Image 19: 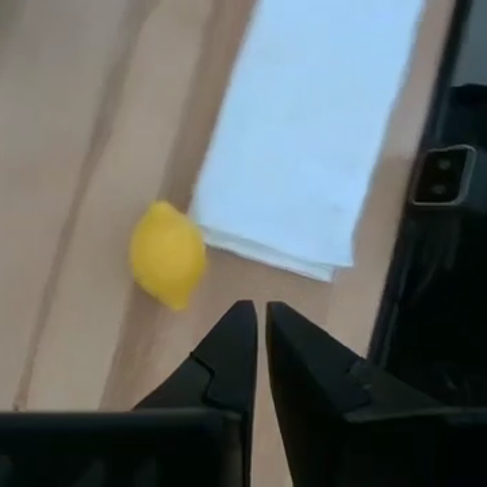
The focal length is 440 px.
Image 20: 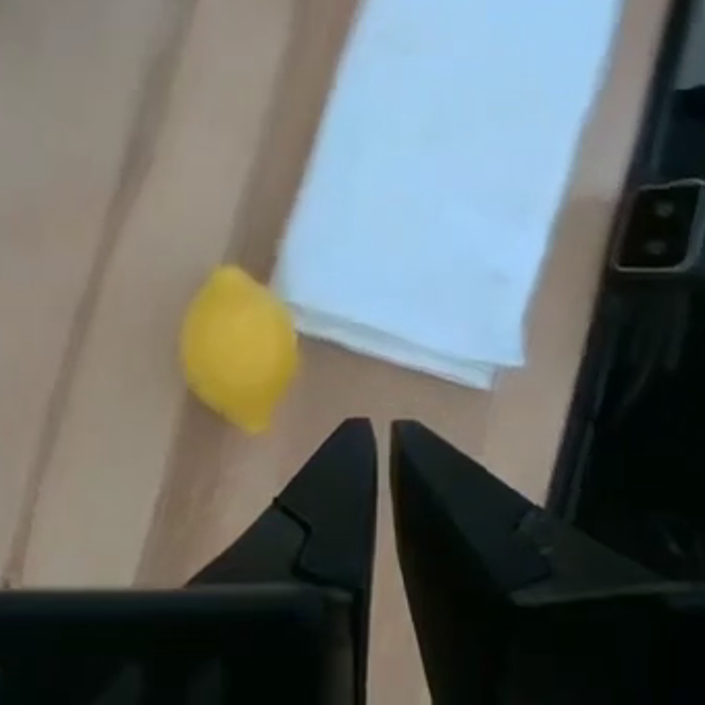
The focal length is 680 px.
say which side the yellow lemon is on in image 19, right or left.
Left

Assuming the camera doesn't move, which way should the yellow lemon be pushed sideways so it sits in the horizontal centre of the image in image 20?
Right

